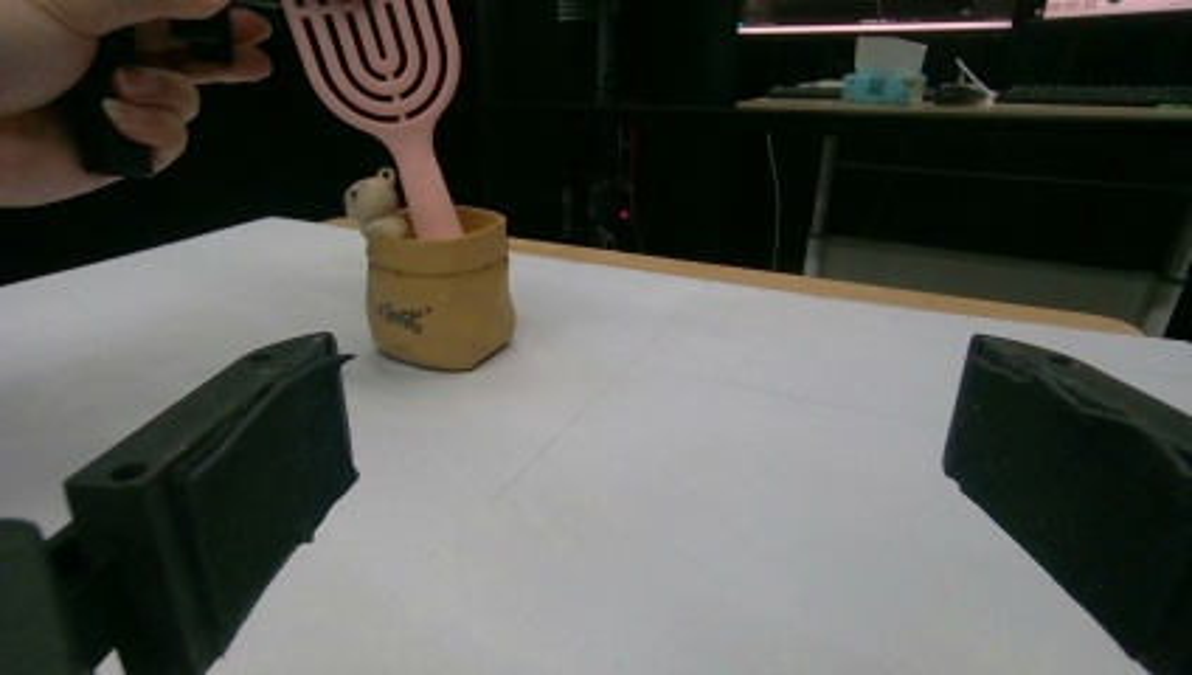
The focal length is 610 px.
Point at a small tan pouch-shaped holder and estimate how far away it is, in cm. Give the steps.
Position in the image: (439, 288)
Edge pixels: (365, 294), (508, 284)
Size in the image = sqrt((508 - 365)^2 + (294 - 284)^2) = 143 px
Real size: about 7.9 cm
Depth = focal length * real size / size in the image = 610 * 7.9 / 143 = 33.7 cm
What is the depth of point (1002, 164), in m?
1.405
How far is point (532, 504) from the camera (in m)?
0.237
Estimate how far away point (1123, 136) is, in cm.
86.6
